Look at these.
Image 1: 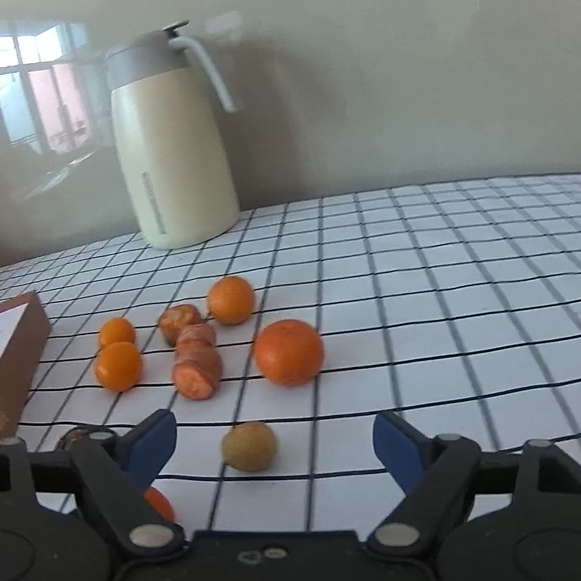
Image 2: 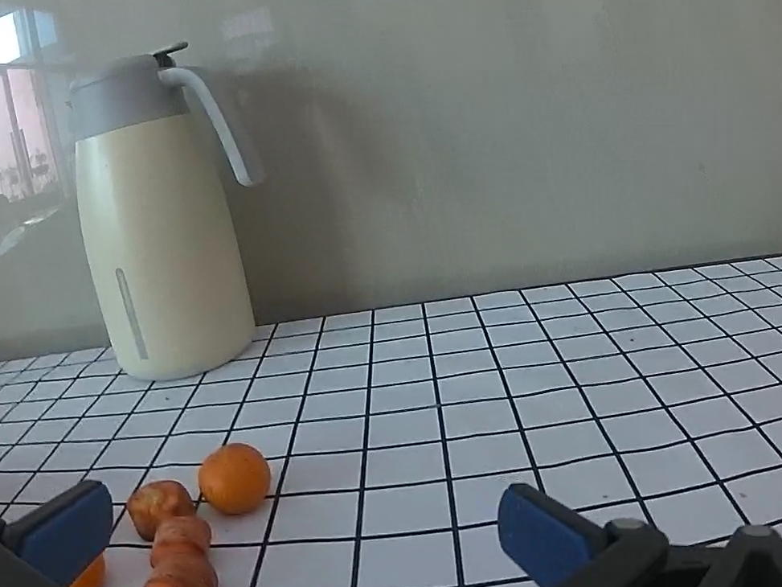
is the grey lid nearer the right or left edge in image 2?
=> left
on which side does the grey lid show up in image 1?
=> left
